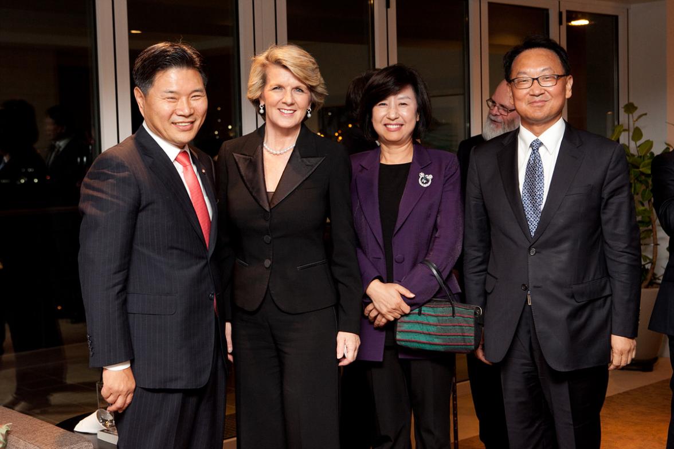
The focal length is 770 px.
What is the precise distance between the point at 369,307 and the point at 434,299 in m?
0.25

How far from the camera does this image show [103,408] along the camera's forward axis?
328 cm

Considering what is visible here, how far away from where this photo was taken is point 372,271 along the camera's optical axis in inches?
114

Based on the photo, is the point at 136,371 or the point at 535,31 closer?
the point at 136,371

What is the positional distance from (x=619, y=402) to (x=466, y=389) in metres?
1.02

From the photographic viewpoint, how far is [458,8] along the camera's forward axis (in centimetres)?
571

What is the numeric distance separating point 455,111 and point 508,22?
913mm

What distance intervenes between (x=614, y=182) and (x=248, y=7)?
2.70 m

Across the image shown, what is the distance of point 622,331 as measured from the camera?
268 cm

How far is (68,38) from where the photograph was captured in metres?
4.06

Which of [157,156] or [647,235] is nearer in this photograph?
[157,156]

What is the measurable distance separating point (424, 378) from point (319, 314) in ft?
1.66

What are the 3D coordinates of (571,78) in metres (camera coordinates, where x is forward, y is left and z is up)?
(2.80, -0.85, 0.53)

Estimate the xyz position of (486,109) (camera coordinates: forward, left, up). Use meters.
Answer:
(5.85, -1.14, 0.87)

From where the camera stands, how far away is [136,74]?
7.81 feet

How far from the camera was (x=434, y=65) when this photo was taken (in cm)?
561

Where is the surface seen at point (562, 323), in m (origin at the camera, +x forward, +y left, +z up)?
(2.68, -0.78, -0.34)

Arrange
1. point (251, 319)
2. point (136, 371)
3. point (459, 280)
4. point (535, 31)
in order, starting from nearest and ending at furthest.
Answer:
point (136, 371)
point (251, 319)
point (459, 280)
point (535, 31)

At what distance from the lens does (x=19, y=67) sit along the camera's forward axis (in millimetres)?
4012

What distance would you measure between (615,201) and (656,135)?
4384 millimetres

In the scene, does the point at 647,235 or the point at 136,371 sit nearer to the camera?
the point at 136,371

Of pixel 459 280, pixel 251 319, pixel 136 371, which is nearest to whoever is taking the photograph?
pixel 136 371

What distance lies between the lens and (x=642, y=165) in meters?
6.04
